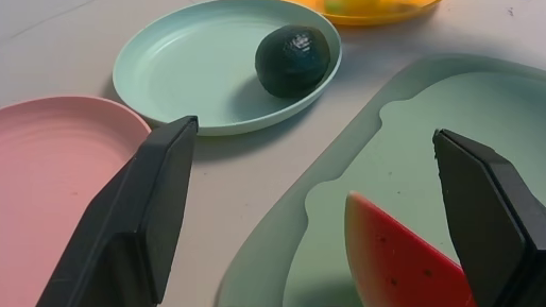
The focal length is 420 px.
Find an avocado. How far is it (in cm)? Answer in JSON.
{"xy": [292, 62], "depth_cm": 32.0}
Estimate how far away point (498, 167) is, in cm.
9.7
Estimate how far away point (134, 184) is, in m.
0.09
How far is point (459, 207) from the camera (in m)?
0.11
